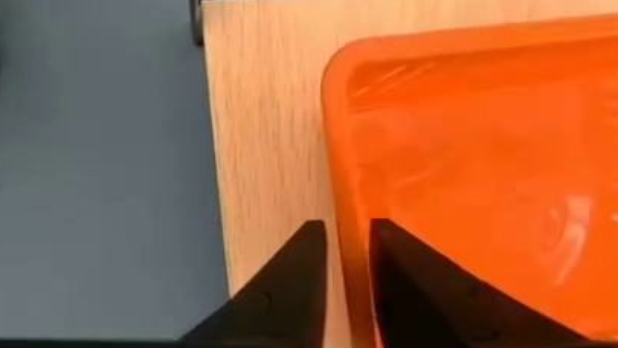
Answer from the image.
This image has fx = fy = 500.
How far from the camera would you say the red-orange basket at 540,167 is?
[A] 38 millimetres [B] 167 millimetres [C] 80 millimetres
B
What's the depth of the wooden shelf at 264,106 in this frame?
[A] 146 millimetres [B] 235 millimetres
A
Could you tell me how far apart pixel 496,121 and the wooden shelf at 264,106 really are?
[A] 38 millimetres [B] 74 millimetres
B
